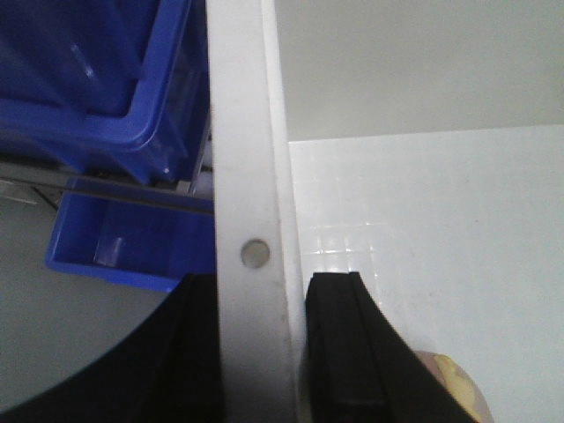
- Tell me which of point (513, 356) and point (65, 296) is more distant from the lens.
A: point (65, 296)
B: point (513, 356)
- A
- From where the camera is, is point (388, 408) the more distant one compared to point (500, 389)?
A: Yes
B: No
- B
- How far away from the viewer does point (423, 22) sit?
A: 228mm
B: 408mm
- A
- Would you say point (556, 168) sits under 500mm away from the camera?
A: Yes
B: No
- A
